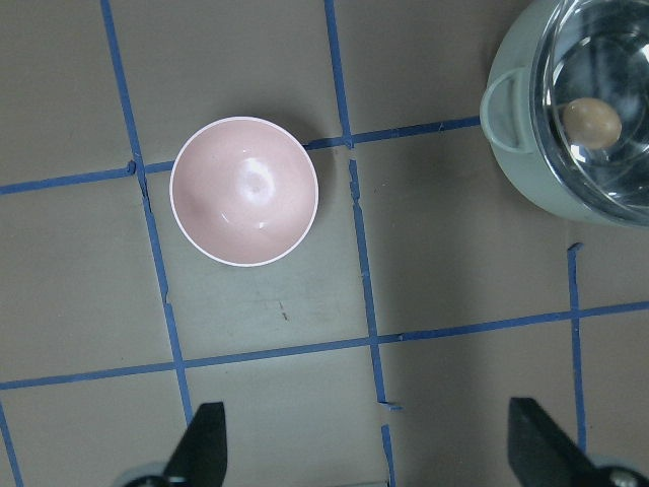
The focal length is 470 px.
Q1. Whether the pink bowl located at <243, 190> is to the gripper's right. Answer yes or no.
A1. No.

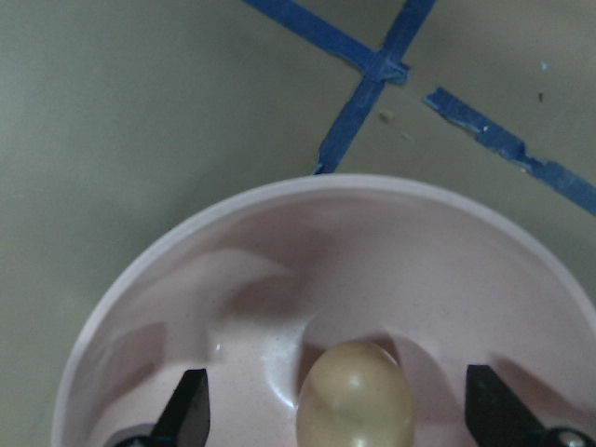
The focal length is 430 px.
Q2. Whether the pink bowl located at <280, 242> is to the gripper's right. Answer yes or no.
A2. No.

